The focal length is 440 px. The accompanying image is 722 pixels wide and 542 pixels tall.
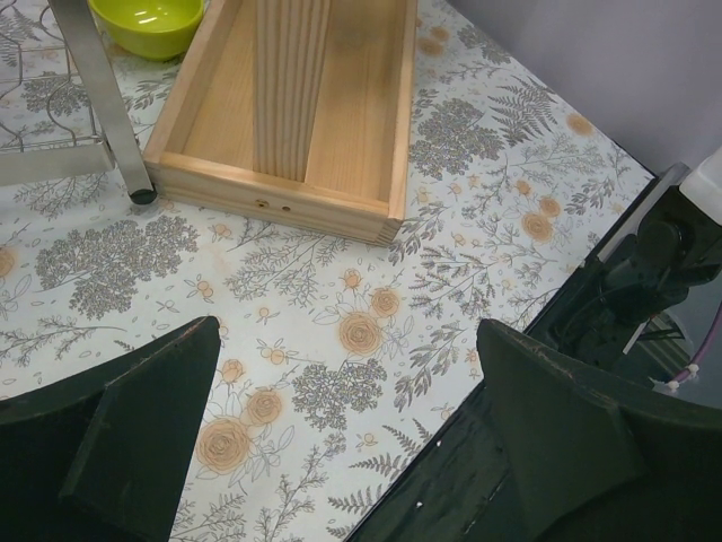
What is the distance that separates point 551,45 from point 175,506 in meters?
0.75

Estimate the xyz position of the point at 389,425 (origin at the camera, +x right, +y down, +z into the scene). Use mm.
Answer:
(32, 127, 374)

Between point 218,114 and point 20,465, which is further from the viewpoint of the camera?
point 218,114

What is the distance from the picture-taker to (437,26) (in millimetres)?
647

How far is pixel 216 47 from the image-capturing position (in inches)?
19.12

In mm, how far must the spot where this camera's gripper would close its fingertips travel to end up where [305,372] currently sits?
240

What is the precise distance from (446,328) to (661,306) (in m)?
0.22

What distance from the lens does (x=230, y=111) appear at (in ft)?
1.57

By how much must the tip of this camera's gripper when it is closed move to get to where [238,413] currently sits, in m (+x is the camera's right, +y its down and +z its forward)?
(-0.089, 0.092, 0.201)

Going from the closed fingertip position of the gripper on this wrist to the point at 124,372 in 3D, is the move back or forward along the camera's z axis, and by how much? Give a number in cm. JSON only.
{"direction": "back", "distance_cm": 5.5}

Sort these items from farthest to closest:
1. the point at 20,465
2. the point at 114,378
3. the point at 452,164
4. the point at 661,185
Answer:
the point at 661,185 → the point at 452,164 → the point at 114,378 → the point at 20,465

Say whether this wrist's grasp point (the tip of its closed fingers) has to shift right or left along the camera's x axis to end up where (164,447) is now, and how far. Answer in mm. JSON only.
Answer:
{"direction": "left", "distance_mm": 45}

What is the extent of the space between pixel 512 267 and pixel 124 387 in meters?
0.45

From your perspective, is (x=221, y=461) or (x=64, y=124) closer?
(x=221, y=461)

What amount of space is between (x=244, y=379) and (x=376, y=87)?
387 mm

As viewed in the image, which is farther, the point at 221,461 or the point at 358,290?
the point at 358,290

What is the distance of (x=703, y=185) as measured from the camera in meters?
0.36

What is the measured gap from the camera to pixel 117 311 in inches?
14.30

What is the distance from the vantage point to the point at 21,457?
0.06 m

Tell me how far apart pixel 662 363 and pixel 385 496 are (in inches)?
13.36

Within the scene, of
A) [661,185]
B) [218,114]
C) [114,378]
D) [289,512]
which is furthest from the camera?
[661,185]

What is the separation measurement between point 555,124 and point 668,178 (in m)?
0.18

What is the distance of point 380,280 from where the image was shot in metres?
0.43

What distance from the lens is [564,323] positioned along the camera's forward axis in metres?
0.46

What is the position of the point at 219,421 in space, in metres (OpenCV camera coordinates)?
(-0.104, 0.114, 0.344)

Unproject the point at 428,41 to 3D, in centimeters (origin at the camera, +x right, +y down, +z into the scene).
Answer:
(10.8, -33.3, 62.6)

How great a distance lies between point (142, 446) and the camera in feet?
0.32
